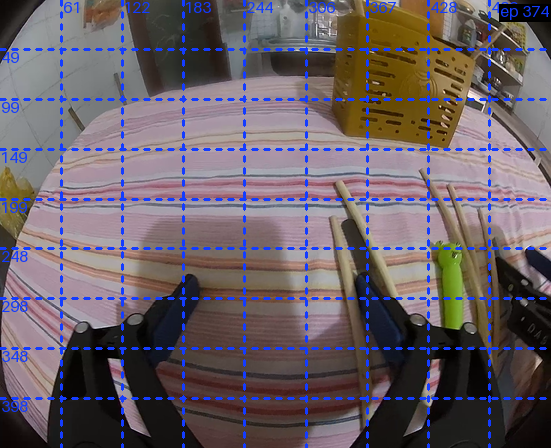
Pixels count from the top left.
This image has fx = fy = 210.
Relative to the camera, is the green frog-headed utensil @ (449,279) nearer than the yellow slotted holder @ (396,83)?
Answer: yes
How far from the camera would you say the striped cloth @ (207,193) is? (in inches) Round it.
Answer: 6
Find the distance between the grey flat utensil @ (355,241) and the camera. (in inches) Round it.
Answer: 5
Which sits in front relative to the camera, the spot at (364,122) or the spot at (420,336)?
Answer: spot at (420,336)
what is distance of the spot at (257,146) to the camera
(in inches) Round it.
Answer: 7
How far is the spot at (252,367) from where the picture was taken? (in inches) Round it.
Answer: 3
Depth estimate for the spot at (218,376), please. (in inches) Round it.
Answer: 3
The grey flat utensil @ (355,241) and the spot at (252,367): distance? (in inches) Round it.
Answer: 4
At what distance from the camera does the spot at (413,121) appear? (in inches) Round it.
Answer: 7
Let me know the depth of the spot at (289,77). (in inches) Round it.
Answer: 12
